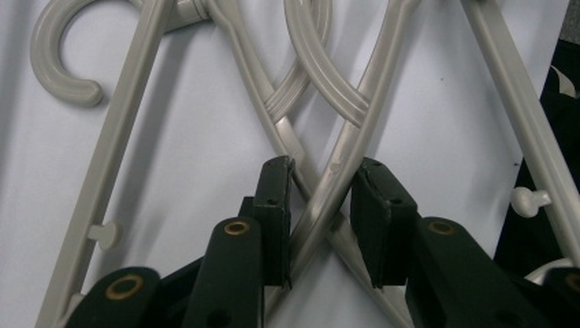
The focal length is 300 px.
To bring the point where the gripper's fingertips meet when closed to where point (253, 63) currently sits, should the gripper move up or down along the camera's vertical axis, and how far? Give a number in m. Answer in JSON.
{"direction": "up", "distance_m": 0.042}

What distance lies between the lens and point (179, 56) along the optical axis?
0.131 metres

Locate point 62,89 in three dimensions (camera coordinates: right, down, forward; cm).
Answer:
(-10.1, -3.3, 13.0)

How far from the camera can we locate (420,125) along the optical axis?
12.0cm

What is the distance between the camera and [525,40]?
0.124 meters

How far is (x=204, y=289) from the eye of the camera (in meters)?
0.054

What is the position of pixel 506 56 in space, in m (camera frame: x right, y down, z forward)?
(0.069, -0.034, 0.094)

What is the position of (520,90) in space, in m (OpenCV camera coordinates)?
(0.072, -0.023, 0.092)

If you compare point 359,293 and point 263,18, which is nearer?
point 359,293

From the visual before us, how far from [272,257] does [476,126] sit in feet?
0.322

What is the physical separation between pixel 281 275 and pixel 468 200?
8.2 cm

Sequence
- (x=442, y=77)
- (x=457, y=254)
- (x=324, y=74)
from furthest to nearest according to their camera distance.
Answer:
(x=442, y=77) > (x=324, y=74) > (x=457, y=254)

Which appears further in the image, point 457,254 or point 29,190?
point 29,190

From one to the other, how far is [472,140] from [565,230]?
0.143 ft

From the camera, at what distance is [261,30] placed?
13.1 centimetres

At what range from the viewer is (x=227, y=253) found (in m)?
0.063

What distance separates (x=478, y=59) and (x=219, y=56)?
0.360ft

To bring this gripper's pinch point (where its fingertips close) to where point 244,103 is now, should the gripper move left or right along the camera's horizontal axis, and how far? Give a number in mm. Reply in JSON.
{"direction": "left", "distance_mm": 29}

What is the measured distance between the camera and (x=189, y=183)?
12.0 cm

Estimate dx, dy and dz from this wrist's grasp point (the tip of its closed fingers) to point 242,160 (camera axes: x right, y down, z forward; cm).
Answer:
(-2.9, -0.9, 0.7)

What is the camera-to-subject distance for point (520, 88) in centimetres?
9.2

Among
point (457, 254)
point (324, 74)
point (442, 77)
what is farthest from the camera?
point (442, 77)

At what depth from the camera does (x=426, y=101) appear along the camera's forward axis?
12.1 cm

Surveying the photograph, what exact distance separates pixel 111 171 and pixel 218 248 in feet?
0.221

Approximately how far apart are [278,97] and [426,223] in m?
0.059

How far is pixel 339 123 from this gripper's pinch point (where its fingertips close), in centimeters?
2.6
